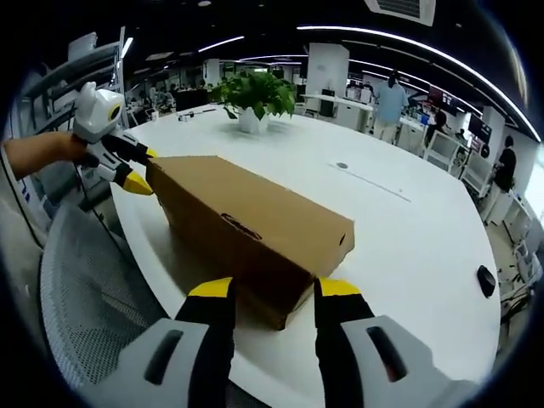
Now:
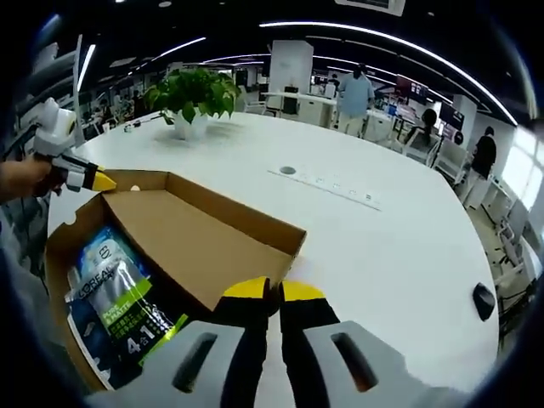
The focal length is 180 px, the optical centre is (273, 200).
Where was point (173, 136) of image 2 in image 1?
[235, 129]
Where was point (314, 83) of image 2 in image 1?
[350, 87]
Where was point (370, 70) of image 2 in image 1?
[403, 76]
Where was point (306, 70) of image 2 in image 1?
[342, 73]
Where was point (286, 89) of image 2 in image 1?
[323, 92]
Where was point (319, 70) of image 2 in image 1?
[354, 74]
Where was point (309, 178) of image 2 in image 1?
[358, 172]
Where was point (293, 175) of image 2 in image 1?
[346, 169]
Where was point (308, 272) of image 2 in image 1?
[364, 228]
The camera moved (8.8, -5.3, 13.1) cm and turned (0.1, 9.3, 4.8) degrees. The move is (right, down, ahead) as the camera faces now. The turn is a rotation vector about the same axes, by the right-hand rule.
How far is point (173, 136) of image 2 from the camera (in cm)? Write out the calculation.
In image 1: (235, 129)
Lens distortion: too large to triangulate
Depth by eye ~ 65.8 cm
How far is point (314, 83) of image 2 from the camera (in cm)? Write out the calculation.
In image 1: (350, 87)
Lens distortion: too large to triangulate
Depth by eye ~ 478.2 cm
